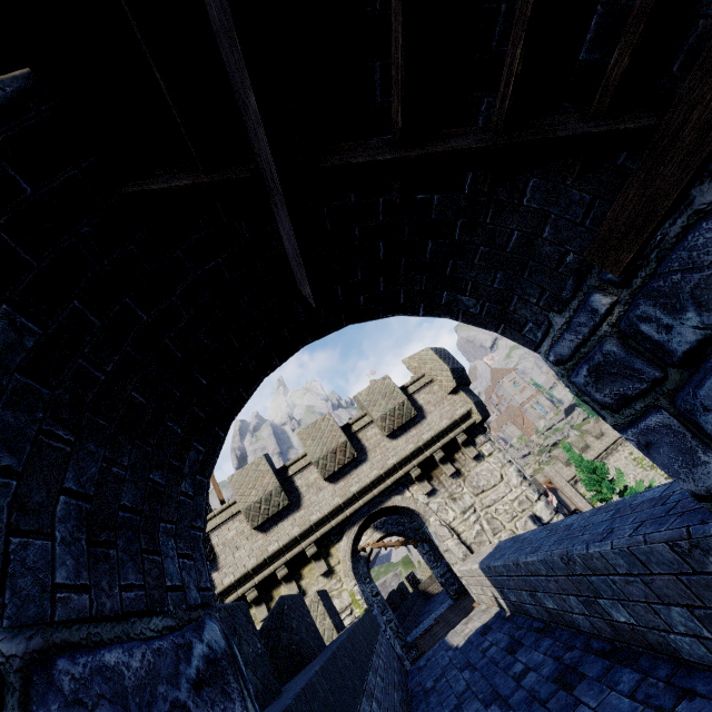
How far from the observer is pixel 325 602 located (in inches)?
328

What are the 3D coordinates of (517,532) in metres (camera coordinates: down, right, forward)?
(5.35, 4.91, 10.80)

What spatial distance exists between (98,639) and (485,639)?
27.6 ft

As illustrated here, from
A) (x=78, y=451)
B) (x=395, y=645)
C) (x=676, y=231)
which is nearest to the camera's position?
(x=78, y=451)

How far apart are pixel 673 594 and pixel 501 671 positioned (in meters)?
4.04

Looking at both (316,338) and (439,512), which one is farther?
(439,512)

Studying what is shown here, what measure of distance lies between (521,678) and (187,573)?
5308 millimetres

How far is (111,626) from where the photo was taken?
1307mm

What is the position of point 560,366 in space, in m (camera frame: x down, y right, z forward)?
(0.08, 1.52, 2.65)

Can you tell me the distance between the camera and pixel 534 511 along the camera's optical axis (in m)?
11.1

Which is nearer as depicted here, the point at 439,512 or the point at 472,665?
the point at 472,665

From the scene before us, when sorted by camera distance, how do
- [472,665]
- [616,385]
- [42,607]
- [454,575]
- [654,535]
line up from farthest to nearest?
[454,575] → [472,665] → [654,535] → [616,385] → [42,607]

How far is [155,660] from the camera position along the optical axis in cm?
141

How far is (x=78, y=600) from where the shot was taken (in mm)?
1230

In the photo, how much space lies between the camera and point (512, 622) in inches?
273

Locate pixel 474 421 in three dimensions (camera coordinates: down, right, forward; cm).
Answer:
(225, 410, 1233)

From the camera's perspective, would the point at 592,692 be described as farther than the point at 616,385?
Yes

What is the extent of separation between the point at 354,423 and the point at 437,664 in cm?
680

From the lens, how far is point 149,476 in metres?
1.87

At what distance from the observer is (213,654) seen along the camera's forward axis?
5.87ft

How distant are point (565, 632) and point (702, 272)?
5.61m

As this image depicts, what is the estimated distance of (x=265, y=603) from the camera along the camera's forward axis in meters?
10.4

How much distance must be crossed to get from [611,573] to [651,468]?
56724 mm
